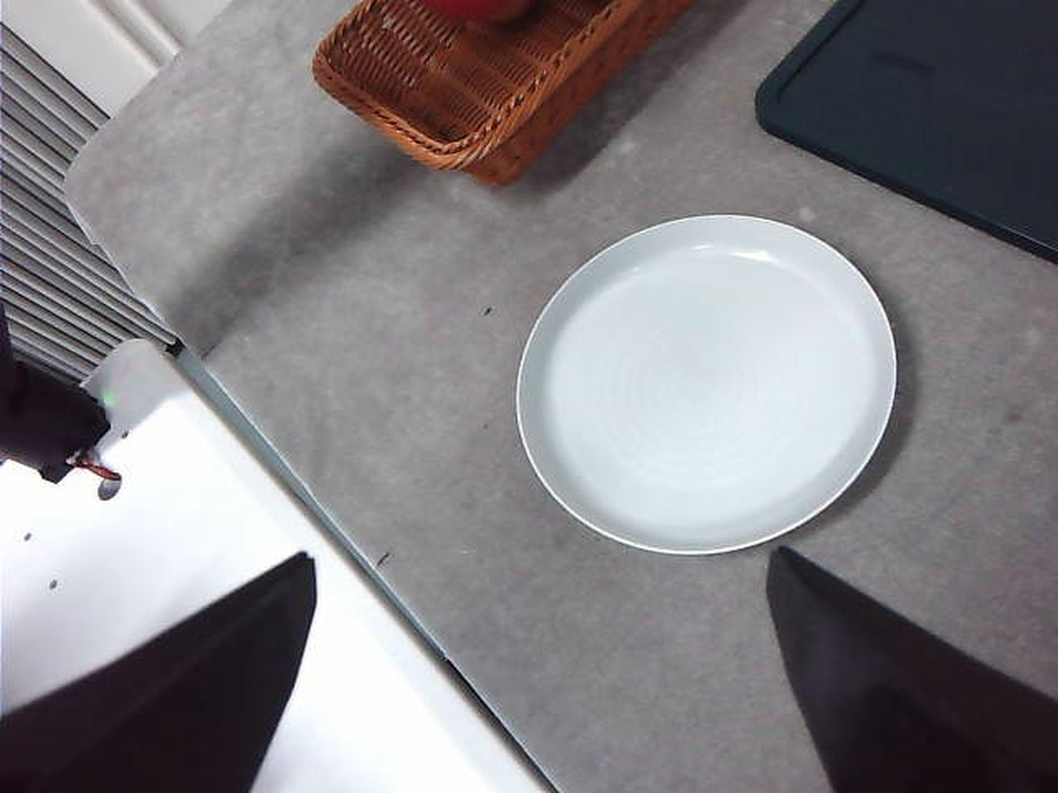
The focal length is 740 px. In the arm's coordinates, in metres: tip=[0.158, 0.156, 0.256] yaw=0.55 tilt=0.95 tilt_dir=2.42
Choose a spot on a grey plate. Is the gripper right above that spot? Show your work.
Grey plate: at (706, 379)
Spot straight below the gripper: (751, 726)
Error right in the image ~ 0.001 m
Error up in the image ~ 0.161 m
Image right, in the arm's axes = (cos(yaw), sin(yaw)) = (cos(0.55), sin(0.55)) = (0.853, 0.523)
Image up, in the arm's axes = (-sin(yaw), cos(yaw)) = (-0.523, 0.853)
Move = error right * image right + error up * image up = 0.001 * (0.853, 0.523) + 0.161 * (-0.523, 0.853) = (-0.083, 0.138) m
Target = tip + move = (0.158, 0.156) + (-0.083, 0.138) = (0.075, 0.294) m
Distance to move = sqrt((-0.083)**2 + 0.138**2) = 0.161 m
Lined up (within 0.02 m)? 0.161 >= 0.02, so no
